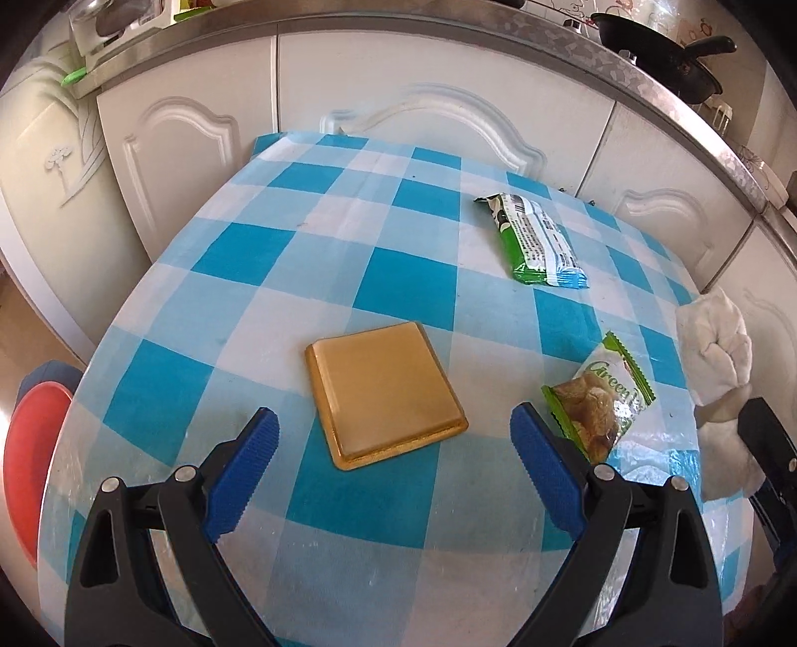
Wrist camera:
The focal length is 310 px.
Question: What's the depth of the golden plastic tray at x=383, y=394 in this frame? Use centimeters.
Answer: 12.8 centimeters.

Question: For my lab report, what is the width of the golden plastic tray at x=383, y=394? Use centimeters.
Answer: 5.8 centimeters.

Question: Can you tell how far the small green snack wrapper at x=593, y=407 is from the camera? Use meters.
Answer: 0.125 meters.

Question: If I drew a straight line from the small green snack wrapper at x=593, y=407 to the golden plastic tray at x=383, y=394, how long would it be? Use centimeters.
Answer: 10.5 centimeters.

